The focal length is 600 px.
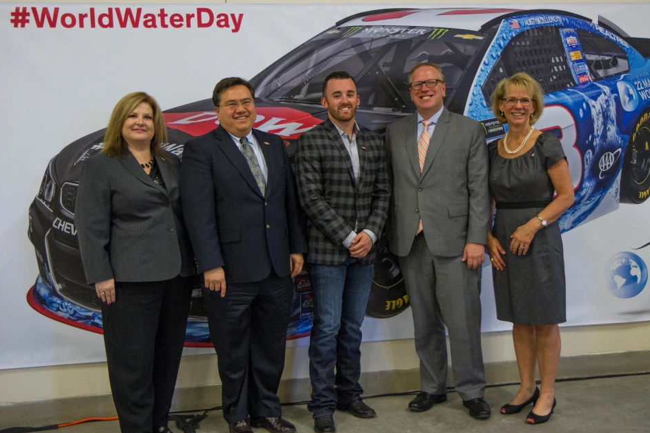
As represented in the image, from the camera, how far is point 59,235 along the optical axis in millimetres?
2947

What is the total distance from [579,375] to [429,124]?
5.60ft

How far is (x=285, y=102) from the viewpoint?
309 centimetres

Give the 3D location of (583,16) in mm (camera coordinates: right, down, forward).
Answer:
(1421, -1103, 3290)

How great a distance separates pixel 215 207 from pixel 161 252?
0.30m

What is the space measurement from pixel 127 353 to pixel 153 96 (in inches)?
50.3

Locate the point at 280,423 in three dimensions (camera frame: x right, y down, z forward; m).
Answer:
(-0.20, 0.94, 2.74)

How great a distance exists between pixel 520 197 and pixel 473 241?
290 mm

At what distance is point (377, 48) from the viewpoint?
10.3ft

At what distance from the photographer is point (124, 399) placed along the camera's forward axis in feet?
8.19

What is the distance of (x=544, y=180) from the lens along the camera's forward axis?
2.69 metres

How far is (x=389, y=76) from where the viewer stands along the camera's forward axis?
3.15 m

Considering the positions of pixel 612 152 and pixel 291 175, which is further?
pixel 612 152

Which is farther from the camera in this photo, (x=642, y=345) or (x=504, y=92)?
(x=642, y=345)

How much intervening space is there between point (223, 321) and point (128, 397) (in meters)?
0.48

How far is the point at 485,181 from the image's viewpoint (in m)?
2.79

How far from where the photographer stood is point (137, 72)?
9.81ft

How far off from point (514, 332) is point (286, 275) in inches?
45.4

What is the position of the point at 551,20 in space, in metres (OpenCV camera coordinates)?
(1.23, -1.06, 3.25)

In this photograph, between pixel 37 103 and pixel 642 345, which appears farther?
pixel 642 345

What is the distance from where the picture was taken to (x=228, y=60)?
3.05 metres
